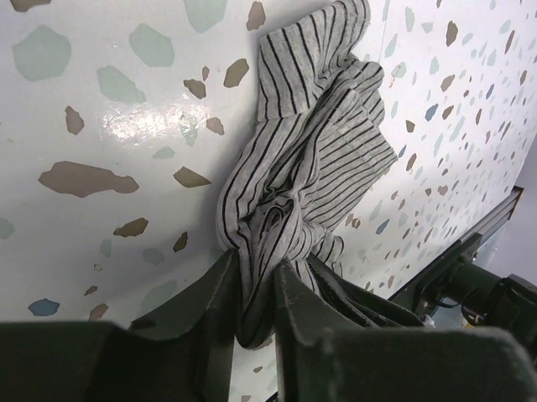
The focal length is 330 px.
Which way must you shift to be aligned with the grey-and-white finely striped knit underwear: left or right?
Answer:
Right
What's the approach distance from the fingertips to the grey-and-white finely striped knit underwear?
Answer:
1.2 in
